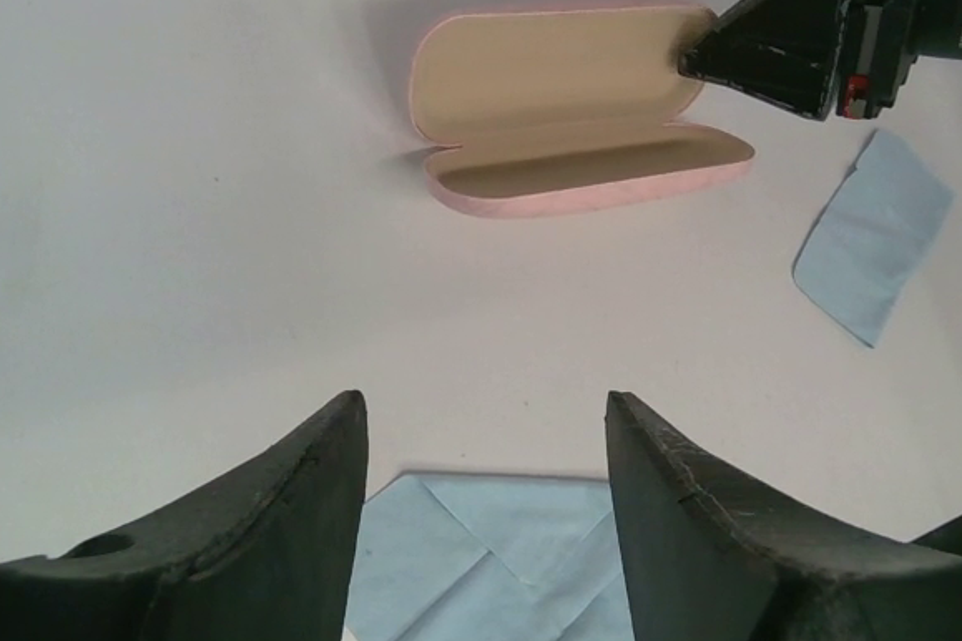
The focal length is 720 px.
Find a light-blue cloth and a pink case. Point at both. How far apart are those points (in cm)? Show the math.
Light-blue cloth: pixel (869, 244), depth ≈ 41.6 cm
Pink case: pixel (550, 93), depth ≈ 33.1 cm
Gap across the image ≈ 20.2 cm
Depth gap = 41.6 − 33.1 = 8.5 cm
Straight-line distance = √(gap across the image² + depth gap²) = √(20.2² + 8.5²) = 21.9 cm
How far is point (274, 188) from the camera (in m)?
0.30
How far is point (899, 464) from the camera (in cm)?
39.8
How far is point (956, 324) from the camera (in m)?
0.43
